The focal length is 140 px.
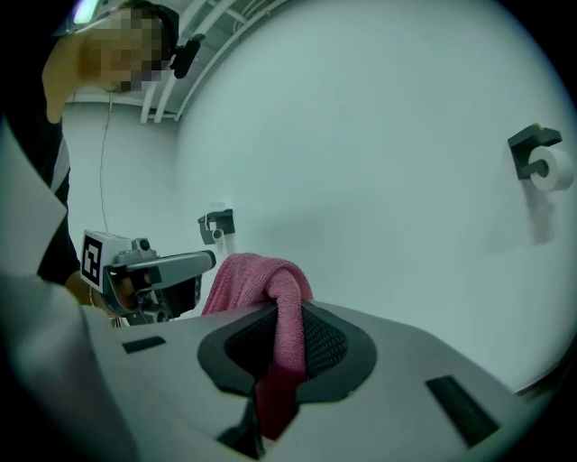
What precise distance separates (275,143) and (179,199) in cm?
124.2

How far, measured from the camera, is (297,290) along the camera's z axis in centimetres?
10.0

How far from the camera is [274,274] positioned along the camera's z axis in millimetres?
105

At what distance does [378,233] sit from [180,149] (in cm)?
182.2

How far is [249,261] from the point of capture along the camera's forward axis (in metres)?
0.114

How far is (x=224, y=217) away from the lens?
0.570 meters

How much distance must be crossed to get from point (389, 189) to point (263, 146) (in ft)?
1.422

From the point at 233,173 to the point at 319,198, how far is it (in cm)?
43.6

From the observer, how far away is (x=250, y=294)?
9.9cm

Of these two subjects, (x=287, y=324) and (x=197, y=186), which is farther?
(x=197, y=186)

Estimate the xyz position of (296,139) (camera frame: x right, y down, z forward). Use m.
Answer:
(0.020, -0.288, 0.374)

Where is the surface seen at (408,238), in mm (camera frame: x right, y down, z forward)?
(263, 14, 244)

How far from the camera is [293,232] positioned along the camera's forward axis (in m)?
0.419

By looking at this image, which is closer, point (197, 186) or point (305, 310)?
point (305, 310)

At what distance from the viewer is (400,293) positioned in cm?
25.8

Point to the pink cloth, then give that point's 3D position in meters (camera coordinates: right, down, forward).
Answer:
(257,281), at (-0.025, 0.038, 0.102)

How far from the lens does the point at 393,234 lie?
0.865 feet

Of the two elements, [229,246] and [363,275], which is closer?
[363,275]
